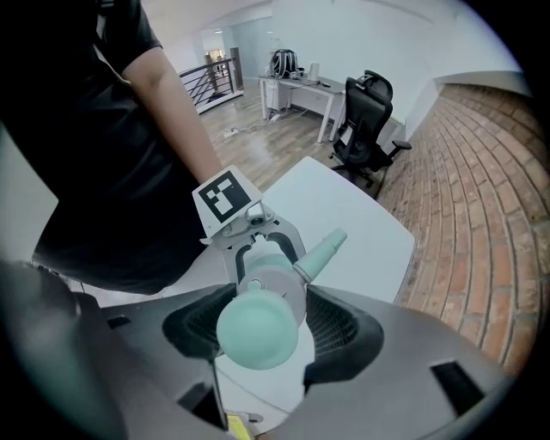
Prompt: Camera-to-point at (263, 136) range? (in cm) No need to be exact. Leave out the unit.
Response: 179

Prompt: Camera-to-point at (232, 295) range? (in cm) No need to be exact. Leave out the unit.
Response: 10

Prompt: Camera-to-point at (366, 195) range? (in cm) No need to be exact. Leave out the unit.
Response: 45

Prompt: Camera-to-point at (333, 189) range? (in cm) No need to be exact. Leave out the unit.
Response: 46

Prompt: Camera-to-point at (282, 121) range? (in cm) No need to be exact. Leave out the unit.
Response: 195

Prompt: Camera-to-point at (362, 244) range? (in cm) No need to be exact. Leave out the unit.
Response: 38

